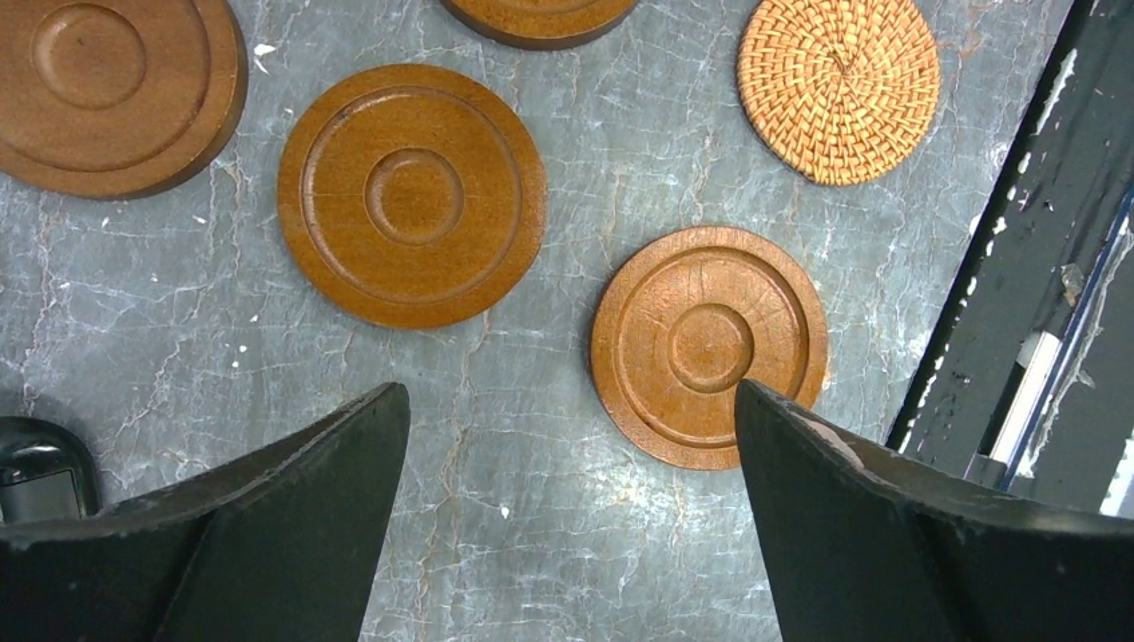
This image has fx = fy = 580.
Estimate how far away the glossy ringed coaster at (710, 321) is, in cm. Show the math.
True span ≈ 10.8 cm
Edges: (613, 419), (799, 267)
Span in pixels = √((799 − 613)² + (419 − 267)²) = 240 px
Distance = focal length × true span / span in pixels = 580 × 10.8 / 240 = 26.1 cm
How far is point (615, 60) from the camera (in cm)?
25.7
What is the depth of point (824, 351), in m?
0.264
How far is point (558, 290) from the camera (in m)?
0.259
